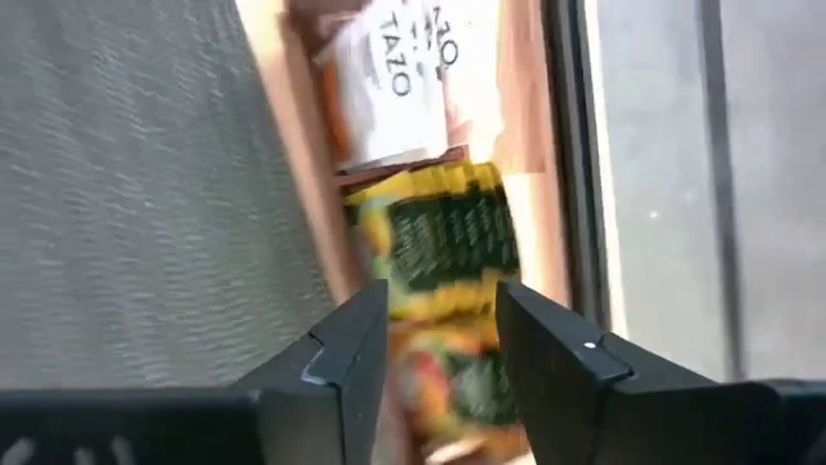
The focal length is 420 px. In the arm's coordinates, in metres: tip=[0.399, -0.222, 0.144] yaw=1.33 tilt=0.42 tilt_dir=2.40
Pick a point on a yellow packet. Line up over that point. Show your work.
Yellow packet: at (444, 252)
Spot straight below the gripper: (394, 270)
Gap right in the image ≈ 0.020 m
Gap up in the image ≈ 0.009 m
Image right, in the arm's axes = (cos(yaw), sin(yaw)) = (cos(1.33), sin(1.33)) = (0.238, 0.971)
Image up, in the arm's axes = (-sin(yaw), cos(yaw)) = (-0.971, 0.238)
Move = gap right × image right + gap up × image up = 0.020 × (0.238, 0.971) + 0.009 × (-0.971, 0.238) = (-0.004, 0.022) m
Goal = tip + move = (0.399, -0.222) + (-0.004, 0.022) = (0.395, -0.200) m
Distance to move = √((-0.004)² + 0.022²) = 0.022 m
Lined up to begin with (within 0.02 m)? 0.022 ≥ 0.02, so no
